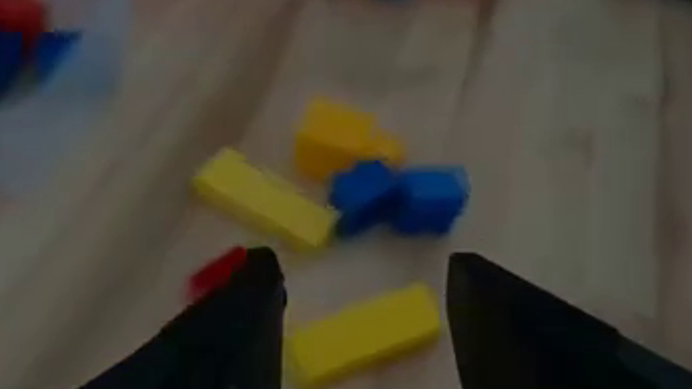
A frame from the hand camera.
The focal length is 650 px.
> What's the camera depth reading for the point at <412, 315>? A rough figure will do.
Around 12 inches
> How far is the point at <566, 385> to the point at <412, 315>? A rough figure will do.
Around 9 inches
> Tell me how far it is between the point at <504, 143> and the point at <117, 217>. A rough figure will do.
Around 9 inches
> Compute the depth of the point at <566, 385> in camera coordinates. A rough figure will do.
Around 3 inches
> Report the depth value at the point at <117, 217>. A rough figure will do.
Around 13 inches
